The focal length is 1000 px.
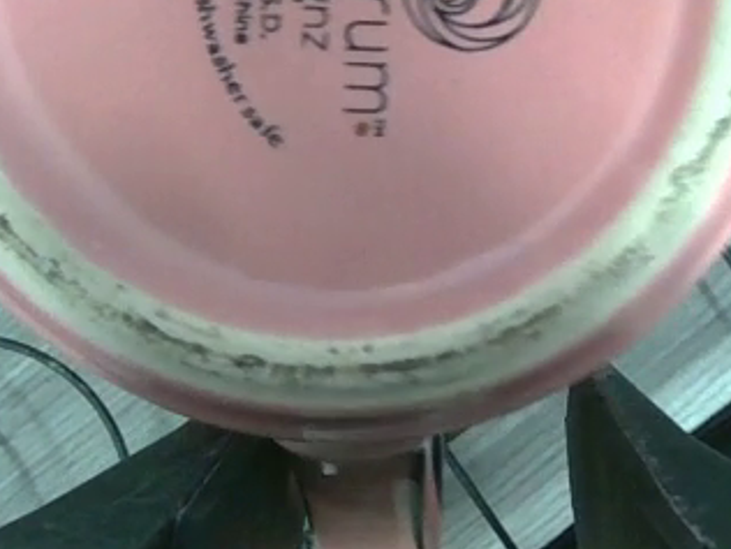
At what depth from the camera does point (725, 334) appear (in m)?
0.219

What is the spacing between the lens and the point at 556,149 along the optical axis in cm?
7.8

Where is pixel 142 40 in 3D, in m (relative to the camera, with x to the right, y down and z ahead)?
(-0.018, -0.019, 0.082)

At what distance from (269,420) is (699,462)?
0.148 ft

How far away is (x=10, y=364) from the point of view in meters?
0.229

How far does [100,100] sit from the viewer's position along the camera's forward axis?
0.270ft

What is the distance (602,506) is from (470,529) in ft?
0.424

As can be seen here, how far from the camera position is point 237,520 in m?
0.096

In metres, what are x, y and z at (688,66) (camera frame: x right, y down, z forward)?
(0.026, -0.016, 0.077)

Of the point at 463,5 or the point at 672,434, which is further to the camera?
the point at 672,434

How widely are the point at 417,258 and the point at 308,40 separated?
0.019m

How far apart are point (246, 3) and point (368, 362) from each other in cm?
3.0

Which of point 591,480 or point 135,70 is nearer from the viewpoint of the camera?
point 135,70

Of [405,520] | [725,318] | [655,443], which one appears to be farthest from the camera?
[725,318]

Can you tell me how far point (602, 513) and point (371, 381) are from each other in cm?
3.9

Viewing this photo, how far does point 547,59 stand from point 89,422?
6.96 inches

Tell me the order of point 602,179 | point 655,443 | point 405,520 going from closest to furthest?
point 602,179, point 655,443, point 405,520

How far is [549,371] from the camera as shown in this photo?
8.0 centimetres

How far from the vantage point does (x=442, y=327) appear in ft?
0.261

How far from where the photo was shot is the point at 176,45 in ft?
0.267

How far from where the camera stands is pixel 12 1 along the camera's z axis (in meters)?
0.083

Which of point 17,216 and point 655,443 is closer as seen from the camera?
point 17,216

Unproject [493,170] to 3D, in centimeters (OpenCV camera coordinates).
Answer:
(1.0, -0.8, 7.9)
